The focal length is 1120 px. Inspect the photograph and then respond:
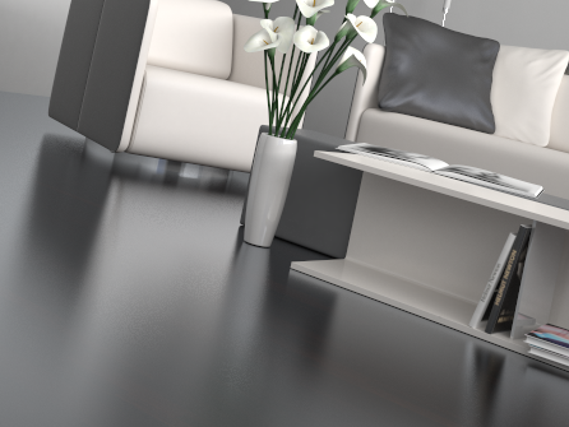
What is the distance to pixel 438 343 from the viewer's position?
265 centimetres

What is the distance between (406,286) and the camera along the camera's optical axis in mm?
3131

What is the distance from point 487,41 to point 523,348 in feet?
9.02

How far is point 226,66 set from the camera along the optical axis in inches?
192

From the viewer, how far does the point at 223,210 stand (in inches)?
148

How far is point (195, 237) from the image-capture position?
125 inches

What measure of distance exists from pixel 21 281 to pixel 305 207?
130cm

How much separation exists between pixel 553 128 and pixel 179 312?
10.5 ft

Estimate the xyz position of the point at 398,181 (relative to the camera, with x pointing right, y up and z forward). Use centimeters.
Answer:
(31, 9, 322)

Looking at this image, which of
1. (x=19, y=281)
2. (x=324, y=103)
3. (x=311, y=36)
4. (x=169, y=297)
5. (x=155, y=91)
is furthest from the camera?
(x=324, y=103)

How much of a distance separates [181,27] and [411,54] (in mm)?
1042

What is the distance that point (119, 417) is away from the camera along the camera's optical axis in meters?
1.69

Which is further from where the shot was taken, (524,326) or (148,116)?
(148,116)

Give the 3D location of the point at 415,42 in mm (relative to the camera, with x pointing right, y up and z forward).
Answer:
(589, 758, 5094)

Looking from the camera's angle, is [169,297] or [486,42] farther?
[486,42]

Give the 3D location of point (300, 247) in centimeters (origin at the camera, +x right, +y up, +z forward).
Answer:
(4, -10, 342)

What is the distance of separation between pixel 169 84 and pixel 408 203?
1293 mm

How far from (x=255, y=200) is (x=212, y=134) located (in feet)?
3.58

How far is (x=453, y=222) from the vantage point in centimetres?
314

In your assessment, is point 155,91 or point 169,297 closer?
point 169,297

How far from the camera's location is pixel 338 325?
2.58m

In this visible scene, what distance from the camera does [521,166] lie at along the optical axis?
15.3 feet

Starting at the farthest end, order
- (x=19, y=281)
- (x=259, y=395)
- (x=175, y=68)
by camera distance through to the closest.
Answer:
1. (x=175, y=68)
2. (x=19, y=281)
3. (x=259, y=395)
